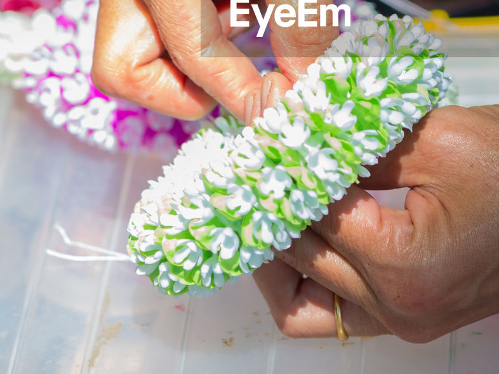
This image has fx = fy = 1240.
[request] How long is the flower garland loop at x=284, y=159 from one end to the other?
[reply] 11.1 cm
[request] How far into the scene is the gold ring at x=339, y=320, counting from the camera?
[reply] 41.2 cm
